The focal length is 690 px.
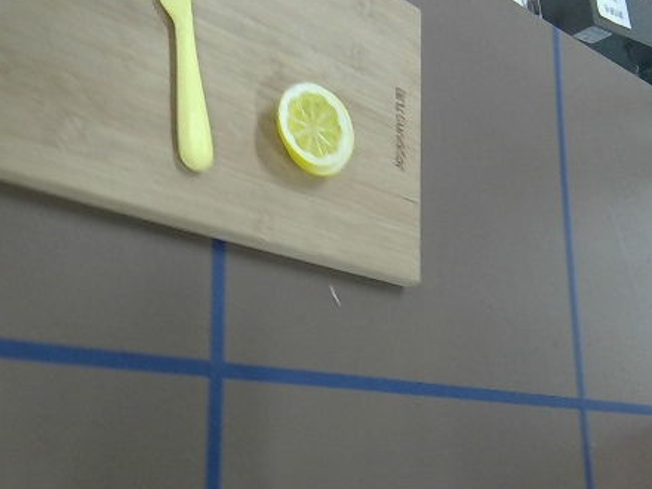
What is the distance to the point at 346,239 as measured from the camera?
0.49 m

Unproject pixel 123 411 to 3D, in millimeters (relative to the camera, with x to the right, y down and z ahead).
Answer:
(-113, 93, 377)

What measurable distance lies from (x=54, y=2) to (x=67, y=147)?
0.289 ft

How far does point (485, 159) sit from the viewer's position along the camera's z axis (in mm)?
636

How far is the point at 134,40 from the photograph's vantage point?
0.42 m

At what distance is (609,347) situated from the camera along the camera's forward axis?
690mm

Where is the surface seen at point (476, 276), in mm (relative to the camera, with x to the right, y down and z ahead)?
(127, 27, 591)

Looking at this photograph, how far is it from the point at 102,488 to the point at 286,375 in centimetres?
13.7

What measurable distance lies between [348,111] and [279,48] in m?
0.07

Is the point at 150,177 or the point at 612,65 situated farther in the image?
the point at 612,65

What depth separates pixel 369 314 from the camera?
0.51 metres

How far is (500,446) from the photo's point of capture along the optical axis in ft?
1.84

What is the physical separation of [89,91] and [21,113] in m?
0.04

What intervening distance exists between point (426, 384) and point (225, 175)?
22.3cm

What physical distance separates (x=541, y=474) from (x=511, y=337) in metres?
0.12

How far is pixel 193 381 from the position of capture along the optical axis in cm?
40.7

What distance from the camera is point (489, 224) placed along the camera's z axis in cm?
61.8

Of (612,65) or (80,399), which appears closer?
(80,399)

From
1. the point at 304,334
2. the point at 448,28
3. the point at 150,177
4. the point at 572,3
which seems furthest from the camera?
the point at 572,3

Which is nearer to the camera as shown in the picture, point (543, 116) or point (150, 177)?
point (150, 177)

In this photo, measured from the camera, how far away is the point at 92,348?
1.227 ft

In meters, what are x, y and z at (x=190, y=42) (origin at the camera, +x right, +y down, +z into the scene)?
(-0.086, -0.129, 0.439)

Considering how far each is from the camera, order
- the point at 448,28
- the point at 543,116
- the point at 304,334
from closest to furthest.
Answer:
the point at 304,334, the point at 448,28, the point at 543,116
